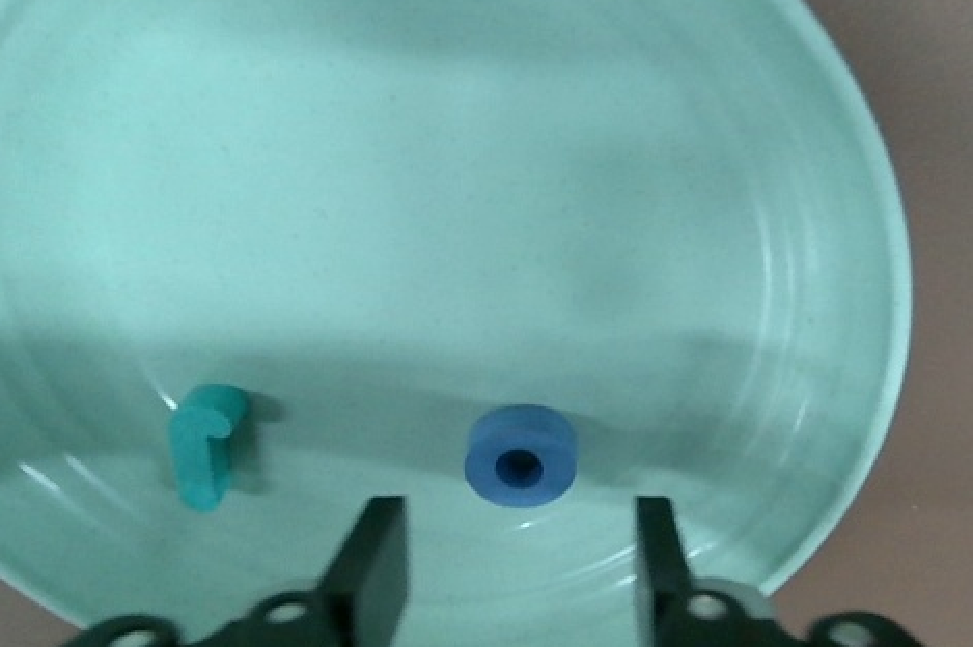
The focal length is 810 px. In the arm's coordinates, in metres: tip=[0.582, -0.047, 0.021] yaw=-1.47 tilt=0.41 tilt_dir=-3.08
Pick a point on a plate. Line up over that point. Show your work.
Plate: pixel (395, 42)
Where the gripper would land: (522, 487)
Offset right in the image ≈ -0.020 m
Offset up in the image ≈ 0.094 m
Image right, in the arm's axes = (cos(yaw), sin(yaw)) = (cos(-1.47), sin(-1.47)) = (0.101, -0.995)
Image up, in the arm's axes = (-sin(yaw), cos(yaw)) = (0.995, 0.101)
Move = offset right × image right + offset up × image up = -0.020 × (0.101, -0.995) + 0.094 × (0.995, 0.101) = (0.092, 0.029) m
Goal = tip + move = (0.582, -0.047) + (0.092, 0.029) = (0.674, -0.018) m
Length of the move = √(0.092² + 0.029²) = 0.096 m
Lined up before the move (within 0.02 m)? 0.096 ≥ 0.02, so no
